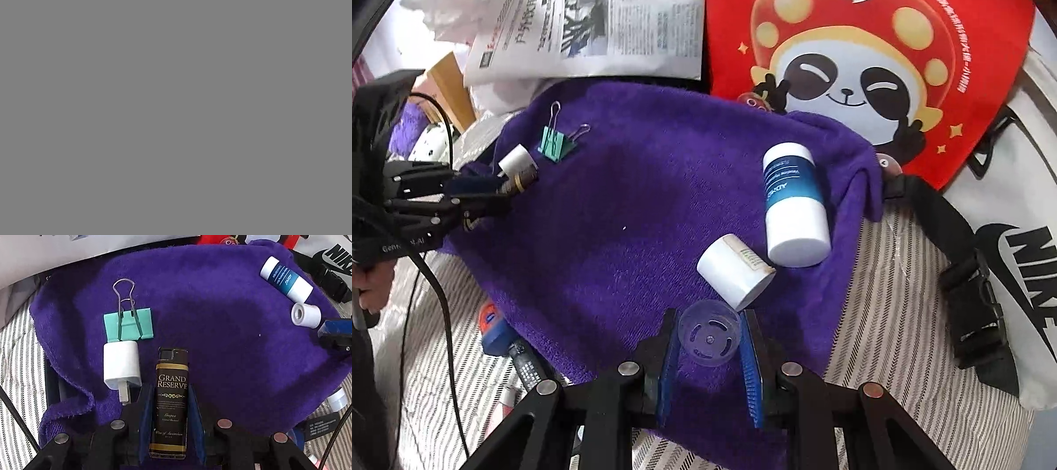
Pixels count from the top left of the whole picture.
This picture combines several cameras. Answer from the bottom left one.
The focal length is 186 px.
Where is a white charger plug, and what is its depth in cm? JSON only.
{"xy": [122, 367], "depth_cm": 12.2}
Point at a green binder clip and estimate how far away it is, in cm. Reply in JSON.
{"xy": [129, 325], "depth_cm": 15.6}
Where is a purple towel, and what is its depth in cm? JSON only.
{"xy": [203, 319], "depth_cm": 18.2}
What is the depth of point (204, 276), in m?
0.216
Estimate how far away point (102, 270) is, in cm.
17.5
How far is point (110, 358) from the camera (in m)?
0.124
